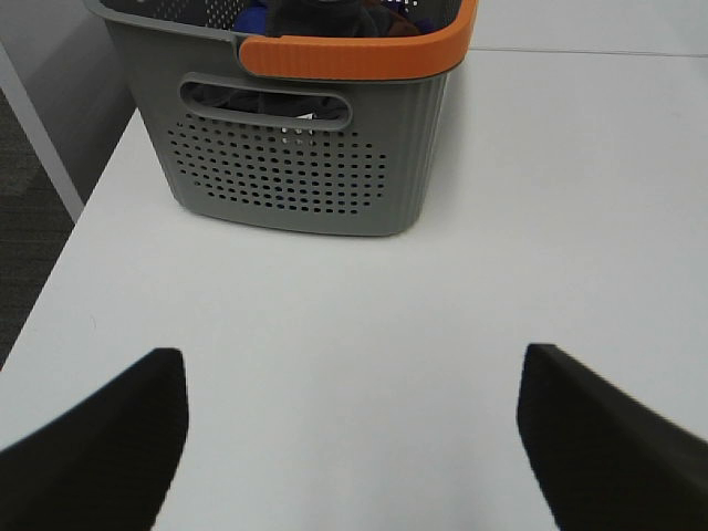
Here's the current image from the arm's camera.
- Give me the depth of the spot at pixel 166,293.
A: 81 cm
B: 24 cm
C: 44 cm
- C
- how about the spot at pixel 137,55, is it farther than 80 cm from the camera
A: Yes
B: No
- B
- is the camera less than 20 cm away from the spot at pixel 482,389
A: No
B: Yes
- A
